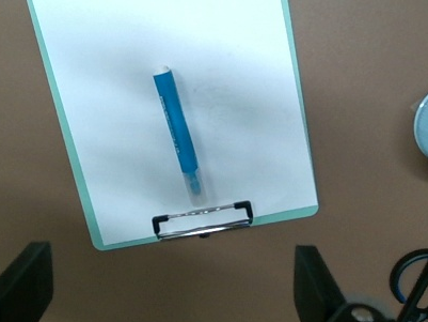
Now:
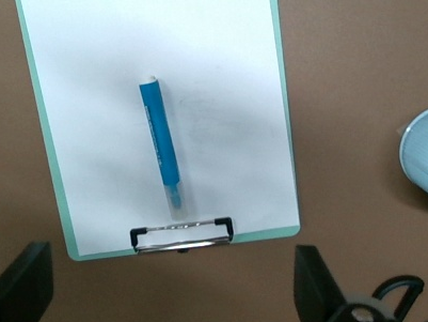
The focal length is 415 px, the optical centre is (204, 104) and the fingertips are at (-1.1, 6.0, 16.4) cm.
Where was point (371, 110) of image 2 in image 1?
[384, 88]
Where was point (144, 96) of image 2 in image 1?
[159, 87]
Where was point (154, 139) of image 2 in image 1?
[170, 128]
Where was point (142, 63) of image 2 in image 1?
[155, 54]
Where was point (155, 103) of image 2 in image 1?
[170, 93]
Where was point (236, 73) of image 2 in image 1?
[248, 58]
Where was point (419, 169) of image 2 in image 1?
out of view
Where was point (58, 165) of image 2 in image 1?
[78, 158]
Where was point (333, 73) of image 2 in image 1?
[344, 53]
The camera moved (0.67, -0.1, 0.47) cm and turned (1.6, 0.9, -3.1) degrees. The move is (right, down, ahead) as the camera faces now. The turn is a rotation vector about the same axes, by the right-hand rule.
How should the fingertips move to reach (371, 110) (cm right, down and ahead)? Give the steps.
In image 1: (384, 88)
Lens distortion: small
Without the rotation = (384, 88) rotated by (-1.6, -0.9, 3.1) degrees = (377, 109)
Disparity in x = 377 - 371 = 6 px, too small to triangulate
Depth ≈ 36.7 cm
Right of the camera = (x - centre x) × depth / focal length = (371 - 204) × 36.7 / 415 = 14.8 cm
Down from the camera = (y - centre y) × depth / focal length = (110 - 104) × 36.7 / 415 = 0.5 cm
From the fingertips = (right, down, depth) - fingertips = (14.8, 0.5, 36.7) - (-1.1, 6.0, 16.4) = (15.9, -5.5, 20.3) cm
Between the fingers? no
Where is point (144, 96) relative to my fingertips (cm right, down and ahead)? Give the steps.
In image 1: (159, 87)
Lens distortion: small
Without the rotation = (159, 87) rotated by (-1.6, -0.9, 3.1) degrees = (153, 96)
Disparity in x = 153 - 144 = 9 px, too small to triangulate
Depth ≈ 35.3 cm
Right of the camera = (x - centre x) × depth / focal length = (144 - 204) × 35.3 / 415 = -5.1 cm
Down from the camera = (y - centre y) × depth / focal length = (96 - 104) × 35.3 / 415 = -0.7 cm
From the fingertips = (right, down, depth) - fingertips = (-5.1, -0.7, 35.3) - (-1.1, 6.0, 16.4) = (-4.0, -6.7, 18.9) cm
Between the fingers? no
